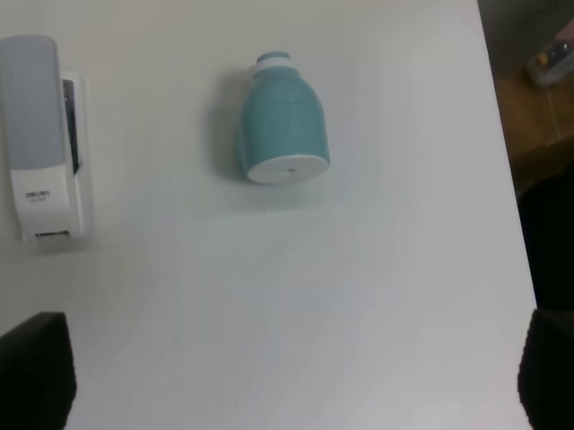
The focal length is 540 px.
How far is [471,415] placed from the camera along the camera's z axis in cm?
41.9

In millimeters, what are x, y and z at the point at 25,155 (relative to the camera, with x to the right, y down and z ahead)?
(-171, -42, 361)

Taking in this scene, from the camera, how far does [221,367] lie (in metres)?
0.406

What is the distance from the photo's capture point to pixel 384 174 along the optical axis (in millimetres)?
462

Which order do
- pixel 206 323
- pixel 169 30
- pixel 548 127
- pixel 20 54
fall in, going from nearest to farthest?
pixel 20 54 < pixel 206 323 < pixel 169 30 < pixel 548 127

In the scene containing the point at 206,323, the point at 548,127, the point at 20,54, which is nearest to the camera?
the point at 20,54

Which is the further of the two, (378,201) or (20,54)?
(378,201)

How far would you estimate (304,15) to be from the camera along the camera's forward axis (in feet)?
1.613

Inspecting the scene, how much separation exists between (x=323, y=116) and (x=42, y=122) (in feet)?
0.632

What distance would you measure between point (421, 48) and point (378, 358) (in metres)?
0.280

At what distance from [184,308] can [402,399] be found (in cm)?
18.0

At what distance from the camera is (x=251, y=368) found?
408 millimetres

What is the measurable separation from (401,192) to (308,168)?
0.355 feet

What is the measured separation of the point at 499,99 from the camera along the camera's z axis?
1.336m

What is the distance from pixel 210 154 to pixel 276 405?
0.671 ft

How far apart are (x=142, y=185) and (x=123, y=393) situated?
0.158 metres

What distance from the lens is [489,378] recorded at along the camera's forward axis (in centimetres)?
42.8

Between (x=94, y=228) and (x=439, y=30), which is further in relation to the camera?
(x=439, y=30)

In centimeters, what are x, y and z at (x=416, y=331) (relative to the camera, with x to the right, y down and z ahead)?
(10.4, 9.0, 43.0)

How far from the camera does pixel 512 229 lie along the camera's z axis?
0.463 metres

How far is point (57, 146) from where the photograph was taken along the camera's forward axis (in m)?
0.365

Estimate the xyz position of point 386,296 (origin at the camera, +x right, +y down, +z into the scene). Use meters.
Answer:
(0.081, 0.062, 0.435)

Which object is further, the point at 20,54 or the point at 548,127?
the point at 548,127
